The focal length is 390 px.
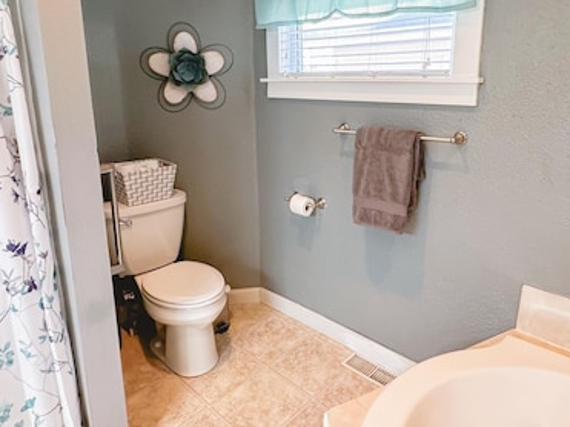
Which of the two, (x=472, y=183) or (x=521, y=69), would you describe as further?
(x=472, y=183)

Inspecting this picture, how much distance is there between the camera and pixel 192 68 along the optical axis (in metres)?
1.99

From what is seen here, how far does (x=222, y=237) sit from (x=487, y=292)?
1.51 metres

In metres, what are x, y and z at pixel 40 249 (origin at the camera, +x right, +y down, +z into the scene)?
(-0.70, 0.09, 1.26)

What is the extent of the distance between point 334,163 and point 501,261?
862 mm

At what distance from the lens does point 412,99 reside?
4.87 ft

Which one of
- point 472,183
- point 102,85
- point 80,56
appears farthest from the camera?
point 102,85

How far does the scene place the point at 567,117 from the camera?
3.69 feet

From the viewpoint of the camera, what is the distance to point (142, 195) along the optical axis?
6.52ft

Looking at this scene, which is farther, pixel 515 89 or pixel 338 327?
pixel 338 327

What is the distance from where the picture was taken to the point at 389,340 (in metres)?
1.94

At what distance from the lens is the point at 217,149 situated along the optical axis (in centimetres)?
224

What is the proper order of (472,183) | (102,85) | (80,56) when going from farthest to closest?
1. (102,85)
2. (472,183)
3. (80,56)

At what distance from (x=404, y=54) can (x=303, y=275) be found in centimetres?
133

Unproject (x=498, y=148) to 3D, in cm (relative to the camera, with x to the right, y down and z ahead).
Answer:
(78, -24, 131)

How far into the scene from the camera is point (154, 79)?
6.71 feet

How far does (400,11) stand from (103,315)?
1519 millimetres

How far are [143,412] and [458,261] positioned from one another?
4.88 ft

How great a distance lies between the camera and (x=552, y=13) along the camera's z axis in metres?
1.08

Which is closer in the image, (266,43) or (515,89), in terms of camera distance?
(515,89)

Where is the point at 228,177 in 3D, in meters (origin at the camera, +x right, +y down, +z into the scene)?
(-0.31, -0.23, 2.32)

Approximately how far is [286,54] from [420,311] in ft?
4.63

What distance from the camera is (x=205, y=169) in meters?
2.26
